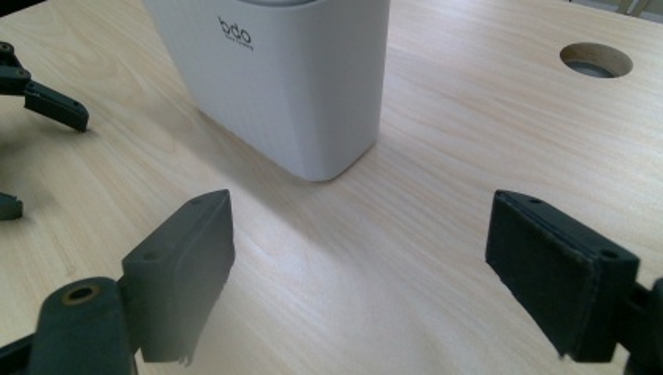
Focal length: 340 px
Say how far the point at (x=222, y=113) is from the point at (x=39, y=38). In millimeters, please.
Around 297 mm.

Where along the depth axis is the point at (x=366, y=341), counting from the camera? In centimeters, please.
Around 15.4 cm.

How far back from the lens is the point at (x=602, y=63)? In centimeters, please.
Around 28.9 cm.

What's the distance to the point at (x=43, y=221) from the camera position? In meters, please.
Around 0.211 m.

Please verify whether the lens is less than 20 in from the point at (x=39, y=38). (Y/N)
Y.

